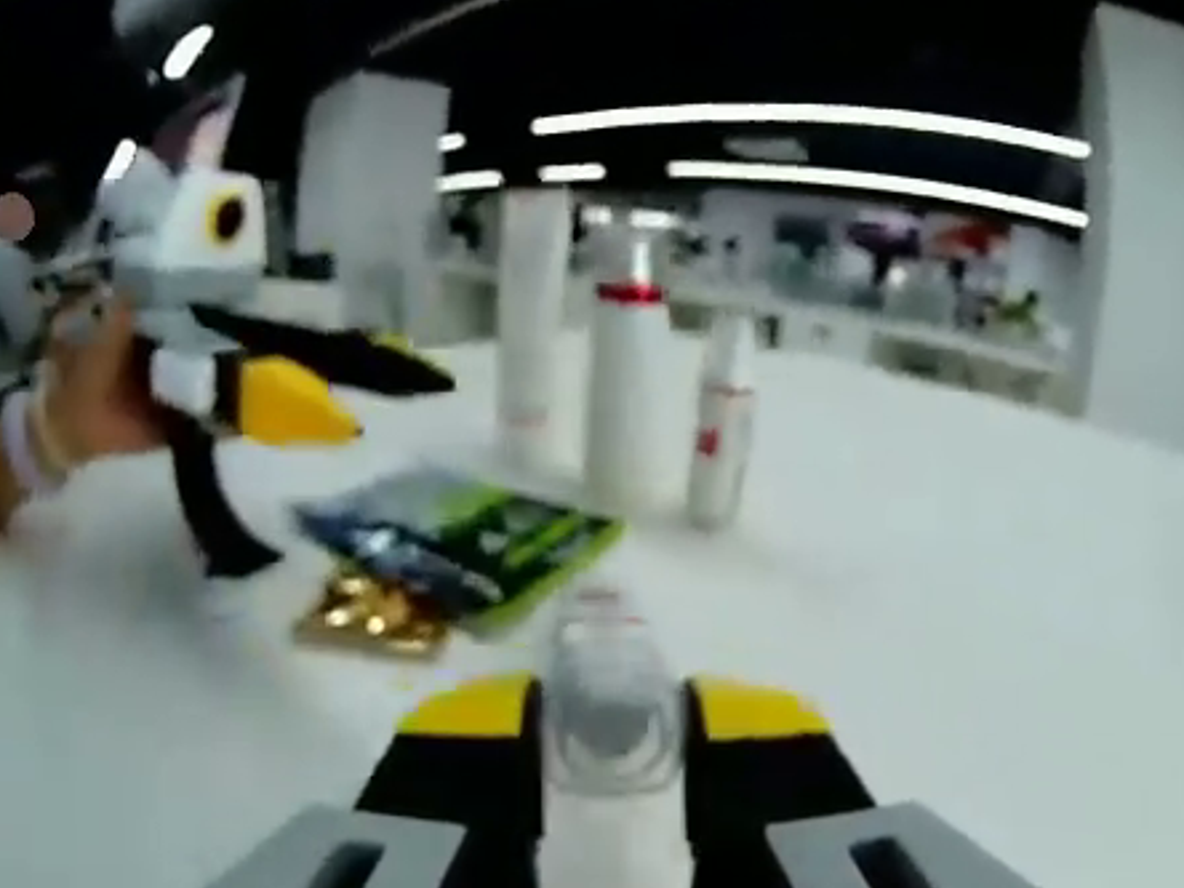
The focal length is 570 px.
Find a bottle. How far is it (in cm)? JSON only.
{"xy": [630, 316], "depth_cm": 32.8}
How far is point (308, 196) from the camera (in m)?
3.961
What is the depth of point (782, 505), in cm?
35.8
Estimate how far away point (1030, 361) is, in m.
1.976
